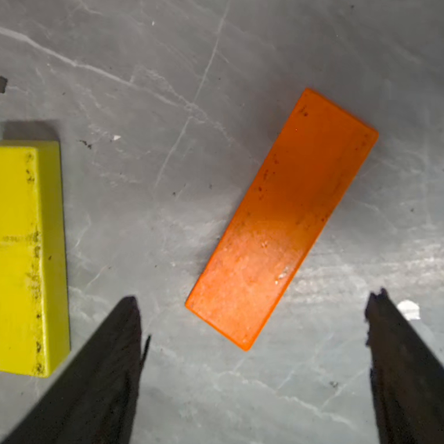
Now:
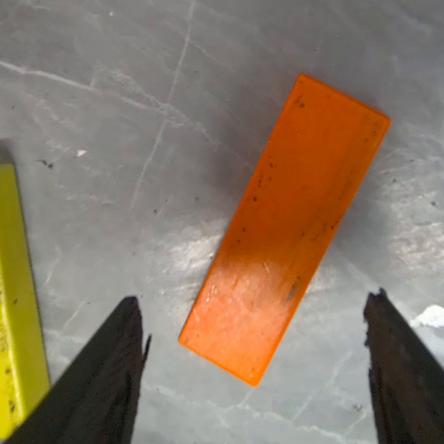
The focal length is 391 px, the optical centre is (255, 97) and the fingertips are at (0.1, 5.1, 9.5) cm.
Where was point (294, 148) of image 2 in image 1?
[296, 149]
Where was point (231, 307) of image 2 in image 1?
[232, 279]
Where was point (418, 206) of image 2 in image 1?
[398, 211]
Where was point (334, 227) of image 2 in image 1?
[324, 220]
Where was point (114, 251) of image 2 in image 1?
[135, 225]
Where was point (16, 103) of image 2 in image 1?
[66, 90]
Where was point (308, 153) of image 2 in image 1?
[307, 155]
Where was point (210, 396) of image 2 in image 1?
[206, 360]
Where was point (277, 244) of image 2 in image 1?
[275, 230]
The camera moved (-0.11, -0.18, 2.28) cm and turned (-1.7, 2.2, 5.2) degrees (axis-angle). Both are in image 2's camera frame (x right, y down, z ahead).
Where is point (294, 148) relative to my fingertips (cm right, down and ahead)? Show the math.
Match in image 1: (296, 149)
Lens distortion: small
Without the rotation = (296, 149) rotated by (1.7, -2.2, -5.2) degrees = (285, 134)
Disparity in y = 134 - 148 = -14 px
Pixels from centre = 134 - 97 = 37 px
Depth = (focal length * move down - pixels from centre * move ahead) / disparity = (391 * (-0.18) - 37 * 2.28) / (-14) = (-70.38 - 84.36) / (-14) = -154.74 / (-14) = 11.1 cm
Right of the camera = (x - centre x) * depth / focal length = (294 - 255) * 11.1 / 391 = 1.1 cm
Down from the camera = (y - centre y) * depth / focal length = (148 - 97) * 11.1 / 391 = 1.4 cm
From the fingertips = (right, down, depth) - fingertips = (1.1, 1.4, 11.1) - (0.1, 5.1, 9.5) = (1.0, -3.7, 1.6) cm
Is that point where the fingertips would close? no
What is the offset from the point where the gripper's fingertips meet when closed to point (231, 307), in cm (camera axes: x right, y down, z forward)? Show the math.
Match in image 1: (232, 279)
Lens distortion: small
Without the rotation = (232, 279) rotated by (1.7, -2.2, -5.2) degrees = (233, 267)
Disparity in y = 267 - 307 = -40 px
Pixels from centre = 267 - 97 = 170 px
Depth = (focal length * move down - pixels from centre * move ahead) / disparity = (391 * (-0.18) - 170 * 2.28) / (-40) = (-70.38 - 387.6) / (-40) = -457.98 / (-40) = 11.4 cm
Right of the camera ≈ -0.7 cm
Down from the camera ≈ 5.7 cm
From the fingertips = (right, down, depth) - fingertips = (-0.7, 5.7, 11.4) - (0.1, 5.1, 9.5) = (-0.8, 0.6, 1.9) cm
Is that point where the fingertips would close? maybe
